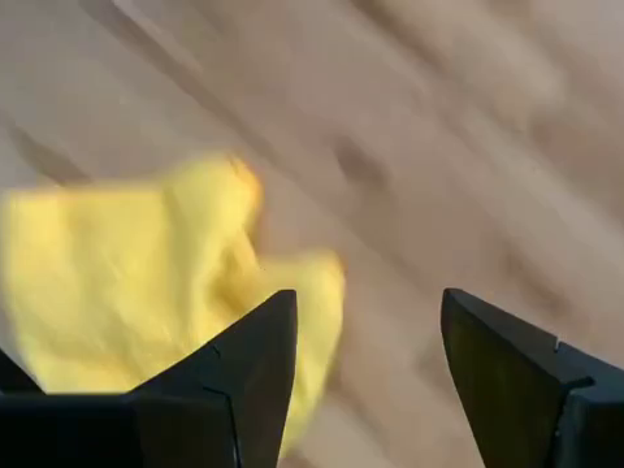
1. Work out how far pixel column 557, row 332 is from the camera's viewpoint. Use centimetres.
Roughly 23.0 centimetres.
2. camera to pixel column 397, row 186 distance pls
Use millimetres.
Roughly 244 millimetres.
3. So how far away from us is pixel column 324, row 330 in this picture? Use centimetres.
Roughly 23.2 centimetres.
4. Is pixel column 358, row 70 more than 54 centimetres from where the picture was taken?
Nope.
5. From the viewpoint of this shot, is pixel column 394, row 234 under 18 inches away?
Yep.
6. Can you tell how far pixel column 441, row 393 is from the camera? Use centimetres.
Roughly 24.4 centimetres.
